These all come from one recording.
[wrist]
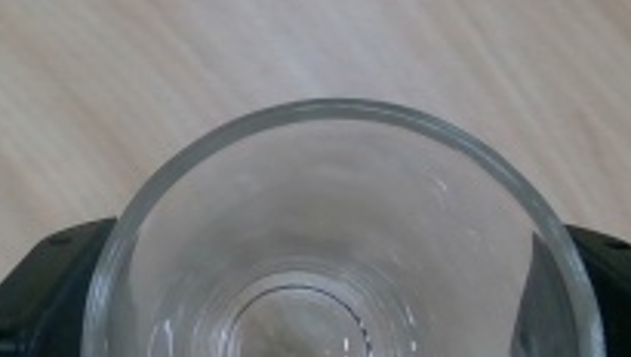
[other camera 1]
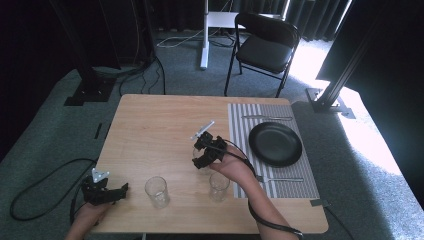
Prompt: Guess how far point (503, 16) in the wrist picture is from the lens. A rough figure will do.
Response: 27 cm.

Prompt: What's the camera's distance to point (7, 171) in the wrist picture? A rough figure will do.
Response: 22 cm.

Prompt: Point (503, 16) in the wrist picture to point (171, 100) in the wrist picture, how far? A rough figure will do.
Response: 13 cm.

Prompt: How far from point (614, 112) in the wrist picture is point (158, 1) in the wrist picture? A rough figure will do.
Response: 18 cm.

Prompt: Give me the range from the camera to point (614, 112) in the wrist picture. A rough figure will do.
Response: 27 cm.

